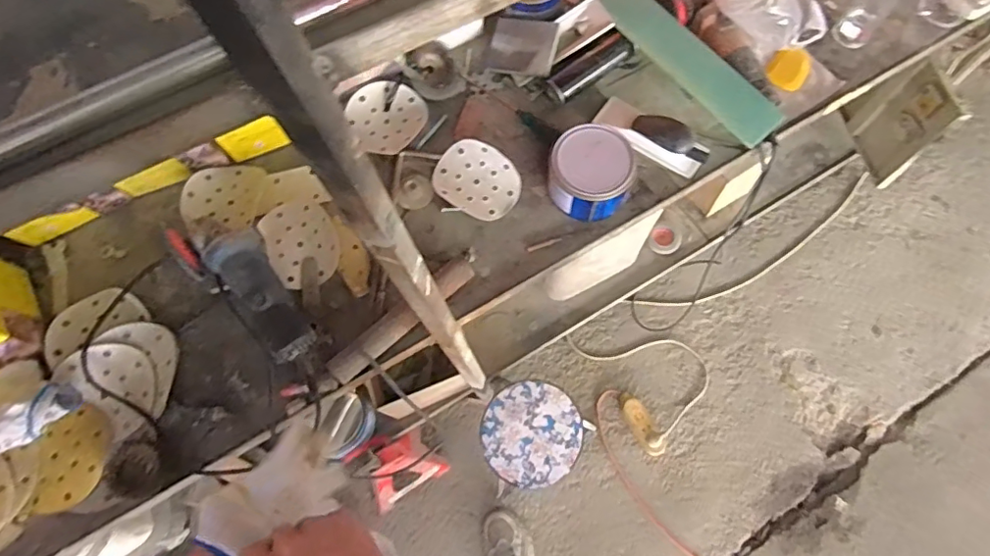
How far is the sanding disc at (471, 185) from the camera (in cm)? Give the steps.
Endpoints: (443, 153), (511, 210)
Real size ≈ 14.8 cm
Size in pixels = √((511 - 443)² + (210 - 153)²) = 89 px
Focal length ≈ 550 px
Depth = focal length × real size / size in pixels = 550 × 14.8 / 89 = 91.5 cm
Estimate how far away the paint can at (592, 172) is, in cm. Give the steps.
Endpoints: (592, 123), (592, 222)
Real size ≈ 15.8 cm
Size in pixels = 222 - 123 = 99 px
Depth = focal length × real size / size in pixels = 550 × 15.8 / 99 = 87.8 cm
